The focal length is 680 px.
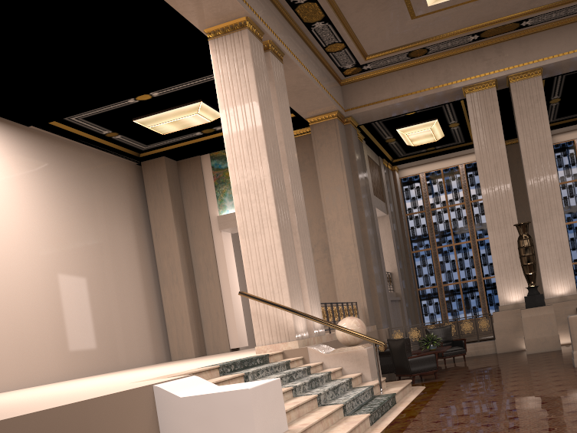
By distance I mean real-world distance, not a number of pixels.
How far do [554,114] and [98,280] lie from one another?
1428cm

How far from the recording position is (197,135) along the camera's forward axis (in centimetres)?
1753

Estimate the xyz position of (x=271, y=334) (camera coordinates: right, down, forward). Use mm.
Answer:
(-274, 1894, 10761)

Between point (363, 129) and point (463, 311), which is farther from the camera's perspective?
point (463, 311)

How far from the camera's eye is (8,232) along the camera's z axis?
13261 mm

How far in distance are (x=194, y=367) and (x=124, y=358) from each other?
752 cm

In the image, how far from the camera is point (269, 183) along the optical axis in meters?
11.1

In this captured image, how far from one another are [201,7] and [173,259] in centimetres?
835

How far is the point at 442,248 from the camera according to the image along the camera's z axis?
2360 cm

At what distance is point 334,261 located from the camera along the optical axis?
16.5 m

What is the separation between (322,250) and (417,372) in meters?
6.21

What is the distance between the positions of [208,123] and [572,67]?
8708 millimetres

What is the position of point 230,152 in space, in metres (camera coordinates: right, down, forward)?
(-0.95, -1.03, 11.34)

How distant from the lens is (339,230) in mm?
16528

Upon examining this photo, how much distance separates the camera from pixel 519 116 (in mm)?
16199

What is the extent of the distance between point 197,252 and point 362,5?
7.83m

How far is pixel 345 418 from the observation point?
7.59 meters

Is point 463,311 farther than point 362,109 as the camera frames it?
Yes

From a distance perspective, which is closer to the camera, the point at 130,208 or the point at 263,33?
the point at 263,33

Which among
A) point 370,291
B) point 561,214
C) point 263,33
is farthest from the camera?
point 370,291

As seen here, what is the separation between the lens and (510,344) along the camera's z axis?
15.3 m

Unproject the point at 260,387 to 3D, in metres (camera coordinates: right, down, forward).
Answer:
(-0.25, 1.53, 5.93)

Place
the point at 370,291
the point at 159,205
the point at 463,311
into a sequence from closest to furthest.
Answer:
the point at 370,291 < the point at 159,205 < the point at 463,311
